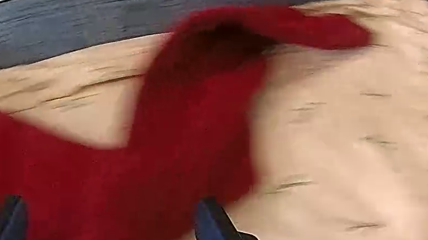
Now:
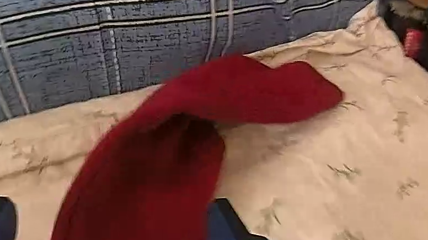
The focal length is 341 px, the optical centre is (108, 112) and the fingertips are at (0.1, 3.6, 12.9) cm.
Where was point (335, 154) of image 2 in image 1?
[367, 80]
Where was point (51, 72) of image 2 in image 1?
[131, 4]
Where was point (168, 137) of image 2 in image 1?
[216, 49]
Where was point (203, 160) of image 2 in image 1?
[246, 71]
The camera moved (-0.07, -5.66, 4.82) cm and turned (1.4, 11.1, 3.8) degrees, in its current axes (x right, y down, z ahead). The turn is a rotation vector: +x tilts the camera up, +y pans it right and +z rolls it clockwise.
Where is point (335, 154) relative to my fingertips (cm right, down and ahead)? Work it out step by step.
Same point in image 1: (367, 80)
Lens distortion: too large to triangulate
Estimated depth: about 18.5 cm
Right of the camera: about 14.8 cm
Down from the camera: about 2.7 cm
Offset = (right, down, depth) - fingertips = (14.8, 2.7, 18.5) - (0.1, 3.6, 12.9) = (14.7, -0.9, 5.6) cm
Between the fingers? no
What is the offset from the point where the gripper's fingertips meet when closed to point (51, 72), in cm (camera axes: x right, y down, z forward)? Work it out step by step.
Same point in image 1: (131, 4)
Lens distortion: too large to triangulate
Estimated depth: about 23.2 cm
Right of the camera = (x - centre x) * depth / focal length = (51 - 108) * 23.2 / 341 = -3.9 cm
Down from the camera = (y - centre y) * depth / focal length = (72 - 112) * 23.2 / 341 = -2.7 cm
Offset = (right, down, depth) - fingertips = (-3.9, -2.7, 23.2) - (0.1, 3.6, 12.9) = (-4.0, -6.3, 10.3) cm
Between the fingers? no
